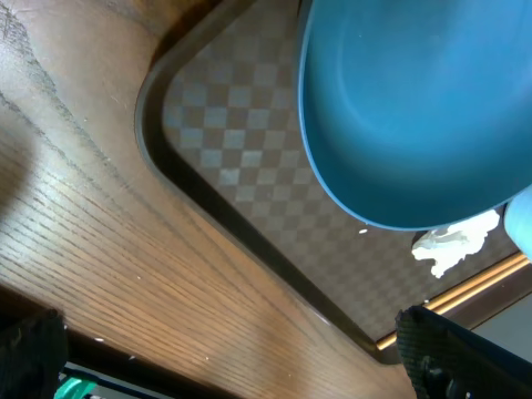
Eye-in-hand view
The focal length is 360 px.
Before approaching the wider light-blue dish at (439, 81), how far must I move horizontally and vertically to be lined up? -> 13 cm to the right, 4 cm up
What's the along-axis gap between the gripper tips and the wider light-blue dish at (439, 81)? -> ~16 cm
